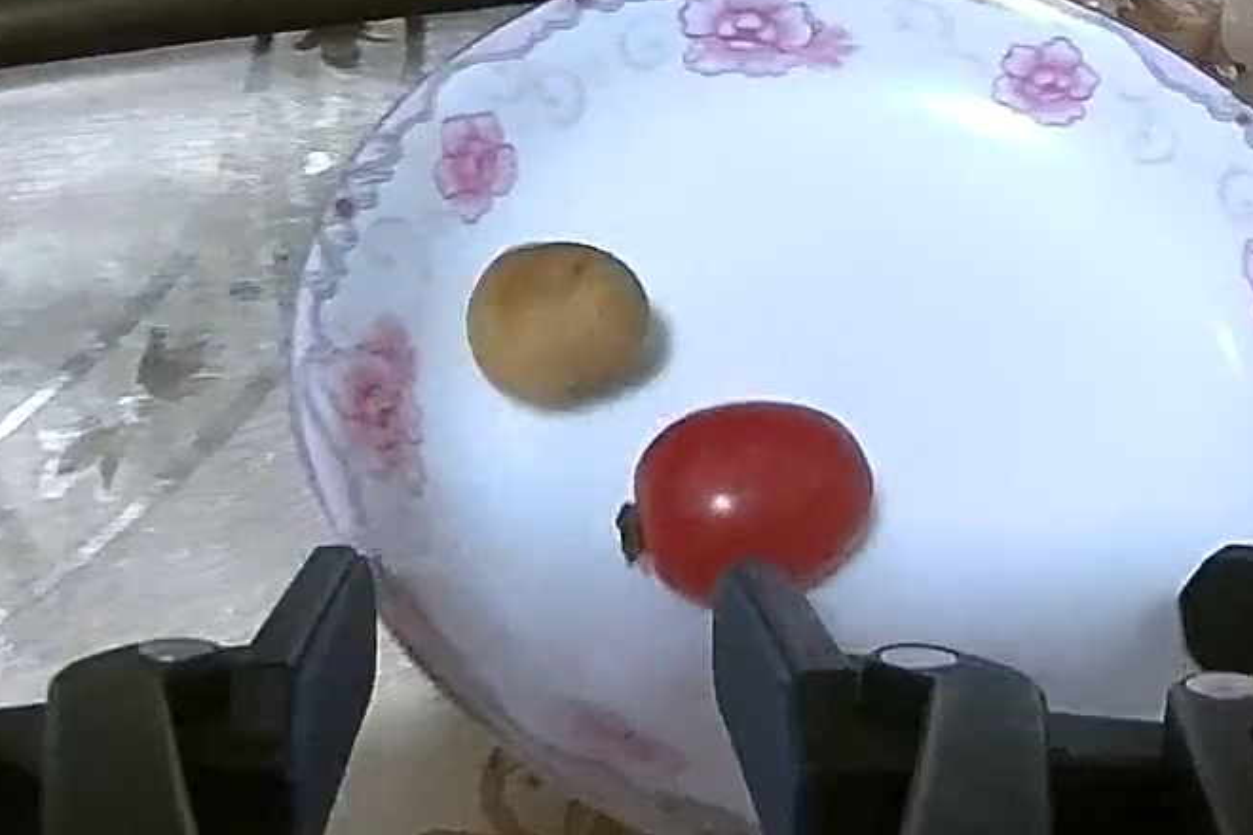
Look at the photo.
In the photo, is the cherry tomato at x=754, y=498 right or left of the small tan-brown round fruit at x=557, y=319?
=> Right
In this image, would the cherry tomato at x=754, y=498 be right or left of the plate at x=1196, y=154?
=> Left
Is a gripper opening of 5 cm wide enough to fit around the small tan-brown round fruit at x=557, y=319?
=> Yes
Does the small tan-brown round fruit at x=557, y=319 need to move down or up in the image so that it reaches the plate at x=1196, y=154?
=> Up
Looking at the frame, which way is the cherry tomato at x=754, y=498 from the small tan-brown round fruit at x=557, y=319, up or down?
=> Down
